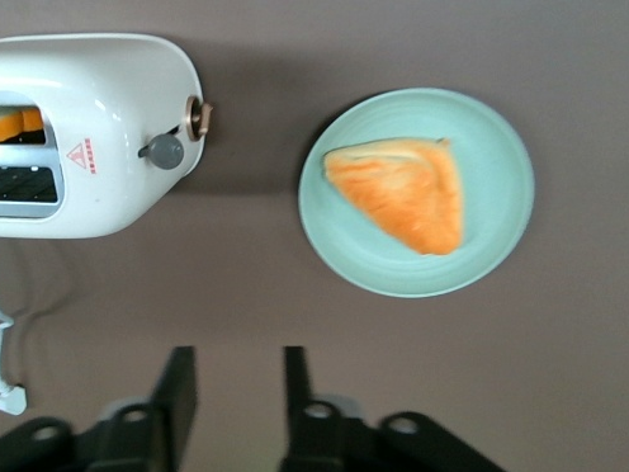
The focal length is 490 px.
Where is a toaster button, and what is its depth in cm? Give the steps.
Position in the image: (166, 151)
Endpoints: (152, 140), (178, 166)
Size in pixels = √((178 − 152)² + (166 − 140)²) = 37 px
True size ≈ 2.4 cm
Depth = focal length × true size ÷ size in pixels = 490 × 2.4 ÷ 37 = 31.8 cm
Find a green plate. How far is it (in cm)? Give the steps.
Position in the image: (497, 141)
Endpoints: (298, 193), (534, 193)
Size in pixels = 534 − 298 = 236 px
True size ≈ 20.9 cm
Depth = focal length × true size ÷ size in pixels = 490 × 20.9 ÷ 236 = 43.4 cm
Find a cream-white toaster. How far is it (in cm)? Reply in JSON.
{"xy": [114, 79], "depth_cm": 32.0}
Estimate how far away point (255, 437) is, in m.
0.600
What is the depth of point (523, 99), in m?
0.415
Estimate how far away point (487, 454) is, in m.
0.555
